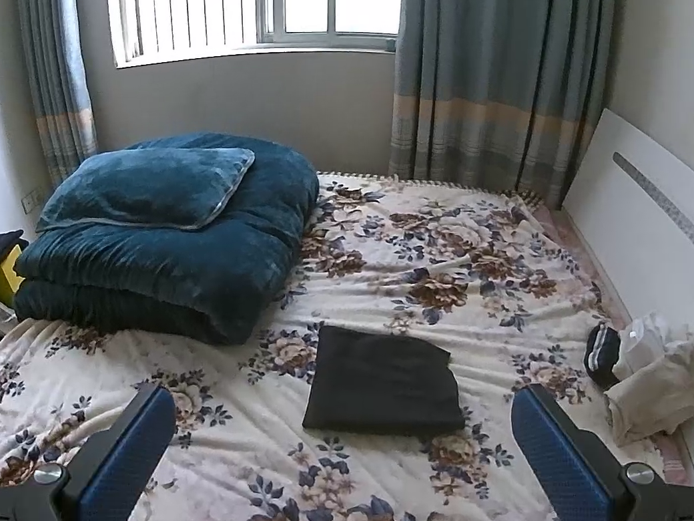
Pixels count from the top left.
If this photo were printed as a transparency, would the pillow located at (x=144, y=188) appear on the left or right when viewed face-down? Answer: Right.
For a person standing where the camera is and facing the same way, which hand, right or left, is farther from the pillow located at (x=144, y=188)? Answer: Right.
